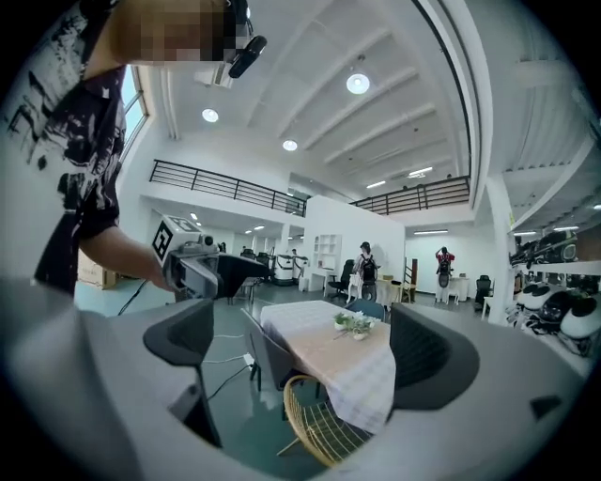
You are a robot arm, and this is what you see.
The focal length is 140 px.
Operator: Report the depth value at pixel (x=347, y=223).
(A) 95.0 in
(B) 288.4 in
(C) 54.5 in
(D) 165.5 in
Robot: D
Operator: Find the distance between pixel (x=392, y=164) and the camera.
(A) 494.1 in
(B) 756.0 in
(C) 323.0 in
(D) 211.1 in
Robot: D
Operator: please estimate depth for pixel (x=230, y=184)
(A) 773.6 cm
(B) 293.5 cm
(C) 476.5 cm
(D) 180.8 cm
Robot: C
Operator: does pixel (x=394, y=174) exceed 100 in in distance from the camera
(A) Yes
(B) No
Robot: A
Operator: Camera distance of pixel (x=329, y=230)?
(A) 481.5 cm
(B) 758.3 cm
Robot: A
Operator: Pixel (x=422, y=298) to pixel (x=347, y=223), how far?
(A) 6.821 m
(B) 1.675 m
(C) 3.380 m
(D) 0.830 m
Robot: C
